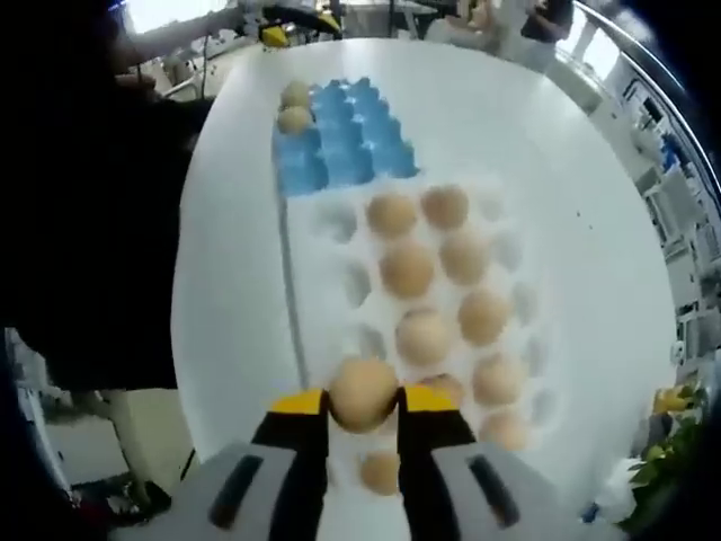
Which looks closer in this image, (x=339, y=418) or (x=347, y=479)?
(x=339, y=418)

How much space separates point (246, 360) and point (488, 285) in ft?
0.724

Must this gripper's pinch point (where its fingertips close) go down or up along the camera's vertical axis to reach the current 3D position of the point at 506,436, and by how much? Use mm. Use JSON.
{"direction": "down", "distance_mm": 73}

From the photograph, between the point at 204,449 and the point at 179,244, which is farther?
the point at 179,244

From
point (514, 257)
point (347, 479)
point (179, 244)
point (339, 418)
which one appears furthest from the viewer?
point (179, 244)

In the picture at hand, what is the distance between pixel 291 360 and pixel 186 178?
0.300 meters

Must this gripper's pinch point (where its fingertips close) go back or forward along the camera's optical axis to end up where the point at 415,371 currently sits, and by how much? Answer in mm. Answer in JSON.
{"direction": "forward", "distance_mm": 35}

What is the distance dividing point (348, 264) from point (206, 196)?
215mm

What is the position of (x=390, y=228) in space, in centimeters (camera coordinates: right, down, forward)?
(2.2, -4.0, 18.9)

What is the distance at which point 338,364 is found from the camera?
0.166m

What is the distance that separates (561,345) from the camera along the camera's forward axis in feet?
0.628

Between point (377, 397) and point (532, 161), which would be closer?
point (377, 397)

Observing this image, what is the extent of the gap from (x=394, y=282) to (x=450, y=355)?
7.1 centimetres

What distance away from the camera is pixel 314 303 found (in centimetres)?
17.9

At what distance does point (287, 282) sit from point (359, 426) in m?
0.150

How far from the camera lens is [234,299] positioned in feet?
0.667

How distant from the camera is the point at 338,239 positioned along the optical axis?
0.194m

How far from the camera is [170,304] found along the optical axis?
20.5cm

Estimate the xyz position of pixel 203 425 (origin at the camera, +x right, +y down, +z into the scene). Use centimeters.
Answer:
(-16.3, 15.0, 16.4)

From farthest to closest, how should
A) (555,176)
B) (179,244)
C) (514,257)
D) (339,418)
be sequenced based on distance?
1. (555,176)
2. (179,244)
3. (514,257)
4. (339,418)

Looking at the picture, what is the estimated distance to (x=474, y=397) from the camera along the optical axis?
0.155m

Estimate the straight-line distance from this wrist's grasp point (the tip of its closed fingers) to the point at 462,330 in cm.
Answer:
8.0

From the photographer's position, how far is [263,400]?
0.177 m

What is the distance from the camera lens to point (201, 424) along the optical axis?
164 mm

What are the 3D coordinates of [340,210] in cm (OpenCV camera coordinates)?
(-2.0, -5.9, 20.1)

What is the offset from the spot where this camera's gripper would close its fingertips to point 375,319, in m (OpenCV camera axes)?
(-0.002, -0.024, 0.048)

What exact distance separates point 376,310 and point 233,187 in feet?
0.735
